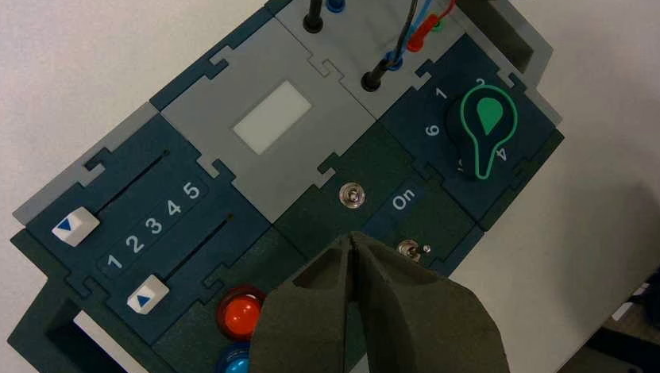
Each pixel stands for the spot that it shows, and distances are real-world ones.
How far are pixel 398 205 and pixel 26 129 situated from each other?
0.994ft

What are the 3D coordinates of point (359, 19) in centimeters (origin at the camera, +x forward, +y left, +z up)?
(24.1, -2.1, 11.7)

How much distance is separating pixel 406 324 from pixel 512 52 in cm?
26.9

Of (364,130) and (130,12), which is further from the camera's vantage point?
(130,12)

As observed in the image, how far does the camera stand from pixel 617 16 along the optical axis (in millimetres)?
386

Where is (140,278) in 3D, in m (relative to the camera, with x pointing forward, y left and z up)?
(0.199, 0.111, -0.054)

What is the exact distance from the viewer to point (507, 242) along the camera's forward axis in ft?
1.101

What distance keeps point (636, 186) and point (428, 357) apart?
428 millimetres

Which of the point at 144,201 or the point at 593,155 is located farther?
the point at 593,155

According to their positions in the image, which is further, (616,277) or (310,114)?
(616,277)

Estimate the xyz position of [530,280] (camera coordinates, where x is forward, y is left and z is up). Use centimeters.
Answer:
(33.5, -19.7, -9.2)

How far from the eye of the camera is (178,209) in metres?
0.208

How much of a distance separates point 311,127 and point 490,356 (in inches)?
7.10

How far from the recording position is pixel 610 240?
1.161ft

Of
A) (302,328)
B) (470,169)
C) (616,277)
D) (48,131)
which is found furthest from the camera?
(616,277)

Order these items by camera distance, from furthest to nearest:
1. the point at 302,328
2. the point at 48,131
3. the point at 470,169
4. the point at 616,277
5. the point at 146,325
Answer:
the point at 616,277
the point at 48,131
the point at 470,169
the point at 146,325
the point at 302,328

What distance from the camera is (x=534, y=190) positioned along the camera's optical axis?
0.346m

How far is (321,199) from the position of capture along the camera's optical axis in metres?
0.223

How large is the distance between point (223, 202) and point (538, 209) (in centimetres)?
30.5

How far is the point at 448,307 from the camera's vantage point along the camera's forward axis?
0.077 meters

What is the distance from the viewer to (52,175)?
0.907 ft

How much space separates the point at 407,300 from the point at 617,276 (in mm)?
393

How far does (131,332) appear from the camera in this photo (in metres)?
0.195
